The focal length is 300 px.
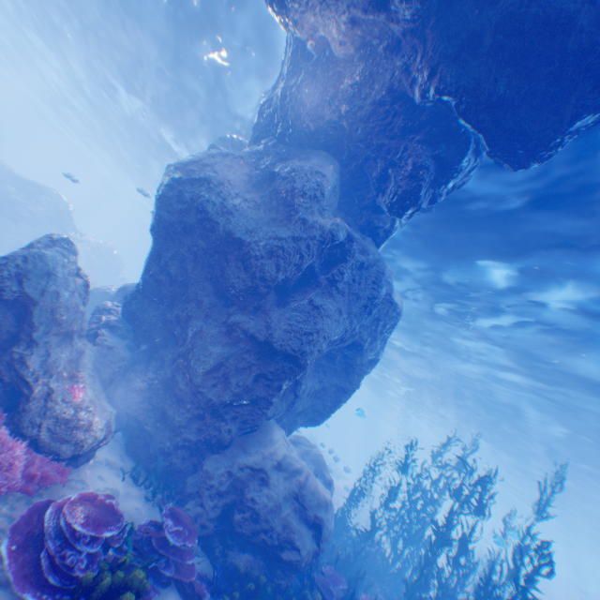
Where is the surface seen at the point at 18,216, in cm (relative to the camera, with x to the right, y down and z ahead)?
(-1959, -583, 2086)

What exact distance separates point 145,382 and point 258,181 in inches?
267

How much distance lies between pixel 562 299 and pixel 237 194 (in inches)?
459

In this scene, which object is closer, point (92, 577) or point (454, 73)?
point (92, 577)

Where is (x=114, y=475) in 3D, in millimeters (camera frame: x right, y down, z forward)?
(-4559, 4328, 7387)

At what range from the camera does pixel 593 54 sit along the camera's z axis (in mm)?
5004

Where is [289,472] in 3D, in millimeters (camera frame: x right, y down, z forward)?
(-290, 4649, 8062)

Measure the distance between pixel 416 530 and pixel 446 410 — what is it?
18.3 metres

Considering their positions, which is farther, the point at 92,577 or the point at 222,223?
the point at 222,223

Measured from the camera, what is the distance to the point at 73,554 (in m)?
4.36

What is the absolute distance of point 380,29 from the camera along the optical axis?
6.22 meters

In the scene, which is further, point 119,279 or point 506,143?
point 119,279

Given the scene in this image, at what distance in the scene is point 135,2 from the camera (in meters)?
13.3

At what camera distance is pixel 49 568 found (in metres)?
4.22

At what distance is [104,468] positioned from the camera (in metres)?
7.34

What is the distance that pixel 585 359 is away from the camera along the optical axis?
12047 millimetres

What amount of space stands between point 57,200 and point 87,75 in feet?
32.4

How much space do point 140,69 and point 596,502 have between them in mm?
41992

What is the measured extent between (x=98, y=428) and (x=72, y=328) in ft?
7.83

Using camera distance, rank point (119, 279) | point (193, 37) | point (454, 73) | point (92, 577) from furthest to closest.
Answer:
point (119, 279) → point (193, 37) → point (454, 73) → point (92, 577)

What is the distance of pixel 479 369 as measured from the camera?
1828 centimetres

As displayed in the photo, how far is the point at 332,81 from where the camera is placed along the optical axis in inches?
303

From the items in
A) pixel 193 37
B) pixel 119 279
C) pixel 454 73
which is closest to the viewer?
pixel 454 73
